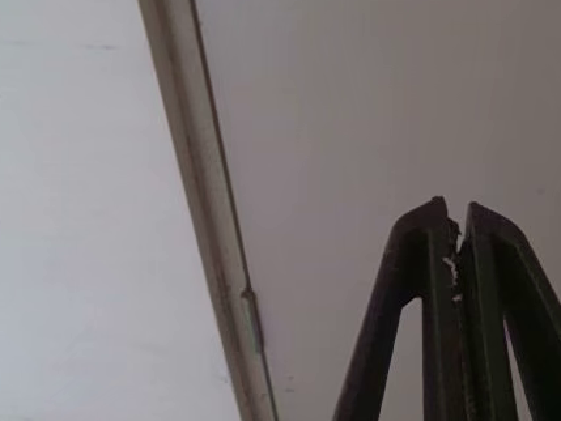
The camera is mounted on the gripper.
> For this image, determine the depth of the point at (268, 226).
85.1 centimeters.
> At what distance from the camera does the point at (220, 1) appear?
68.8 centimeters.
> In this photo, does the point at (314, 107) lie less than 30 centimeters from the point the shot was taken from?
No.
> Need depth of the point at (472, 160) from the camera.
74.2 centimeters.
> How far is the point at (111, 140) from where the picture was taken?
77.6 centimeters.
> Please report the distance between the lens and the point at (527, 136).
71.2 centimeters.
